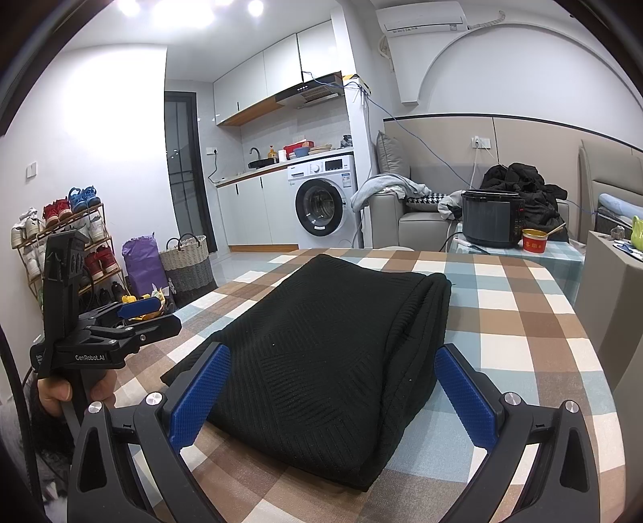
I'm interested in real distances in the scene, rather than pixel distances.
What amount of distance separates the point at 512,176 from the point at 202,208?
3214mm

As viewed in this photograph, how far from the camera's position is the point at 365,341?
10.04 inches

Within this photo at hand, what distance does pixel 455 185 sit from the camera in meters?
2.052

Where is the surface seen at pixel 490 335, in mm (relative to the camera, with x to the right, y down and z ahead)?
(205, 75, 262)

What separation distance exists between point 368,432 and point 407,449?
0.138ft

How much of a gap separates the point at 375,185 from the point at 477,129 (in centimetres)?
137.1

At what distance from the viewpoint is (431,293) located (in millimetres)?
323

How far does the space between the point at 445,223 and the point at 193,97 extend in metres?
3.351

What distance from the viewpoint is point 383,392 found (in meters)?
0.196

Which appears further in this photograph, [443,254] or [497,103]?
[497,103]

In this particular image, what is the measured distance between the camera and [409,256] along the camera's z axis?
583 millimetres

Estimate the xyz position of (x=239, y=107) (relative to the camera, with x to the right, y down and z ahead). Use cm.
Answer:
(-115.2, -212.4, 237.6)

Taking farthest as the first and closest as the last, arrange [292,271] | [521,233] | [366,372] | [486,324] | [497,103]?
[497,103] → [521,233] → [292,271] → [486,324] → [366,372]

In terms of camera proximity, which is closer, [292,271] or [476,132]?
[292,271]

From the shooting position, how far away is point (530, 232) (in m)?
0.759

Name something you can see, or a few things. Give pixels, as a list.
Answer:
- shoe rack (94, 250)

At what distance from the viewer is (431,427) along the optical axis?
0.169 m

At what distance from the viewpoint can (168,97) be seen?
1.926 m
